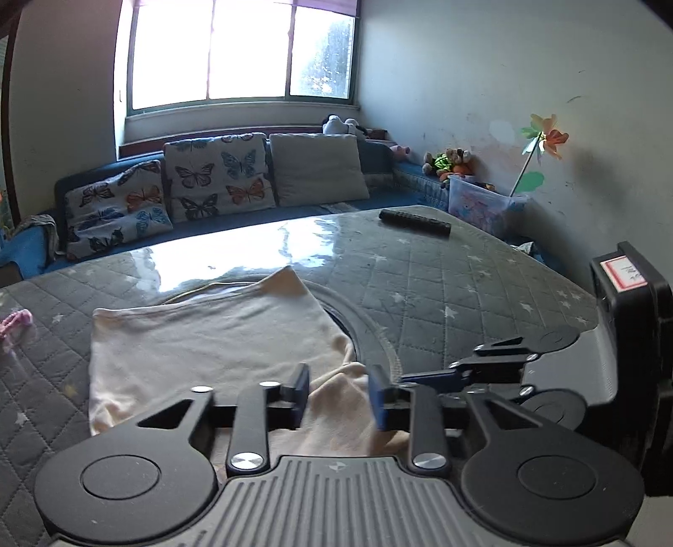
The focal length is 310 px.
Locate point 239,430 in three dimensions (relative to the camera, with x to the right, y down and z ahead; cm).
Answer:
(-2.5, 3.4, 7.1)

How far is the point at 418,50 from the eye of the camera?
6.000 ft

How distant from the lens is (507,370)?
0.629 feet

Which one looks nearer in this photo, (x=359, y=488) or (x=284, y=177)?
(x=359, y=488)

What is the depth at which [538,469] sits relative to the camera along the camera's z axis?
0.050m

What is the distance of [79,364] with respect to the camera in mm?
261

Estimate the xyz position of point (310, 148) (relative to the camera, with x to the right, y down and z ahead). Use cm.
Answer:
(-18.1, -92.3, 180.6)

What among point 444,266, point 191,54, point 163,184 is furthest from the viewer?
point 191,54

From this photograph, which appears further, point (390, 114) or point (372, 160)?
point (390, 114)

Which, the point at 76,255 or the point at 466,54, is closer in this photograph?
the point at 76,255

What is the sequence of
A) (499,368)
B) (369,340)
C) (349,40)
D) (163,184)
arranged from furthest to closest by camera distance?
1. (349,40)
2. (163,184)
3. (369,340)
4. (499,368)

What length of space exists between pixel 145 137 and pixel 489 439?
2647 mm

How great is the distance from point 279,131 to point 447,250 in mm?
1974

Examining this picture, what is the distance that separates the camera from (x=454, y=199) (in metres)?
1.691

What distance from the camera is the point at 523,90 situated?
1289 mm

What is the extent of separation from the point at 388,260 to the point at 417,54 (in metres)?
2.330

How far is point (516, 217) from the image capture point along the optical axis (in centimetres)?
147.6

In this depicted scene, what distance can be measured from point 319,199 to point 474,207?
93.0 cm

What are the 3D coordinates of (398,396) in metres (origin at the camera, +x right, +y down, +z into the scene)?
(0.021, 0.036, 0.105)

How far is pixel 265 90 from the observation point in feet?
7.472

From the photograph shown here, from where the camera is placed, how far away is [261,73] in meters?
2.178

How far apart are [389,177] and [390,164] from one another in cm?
11.7

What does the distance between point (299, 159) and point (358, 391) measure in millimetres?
1815
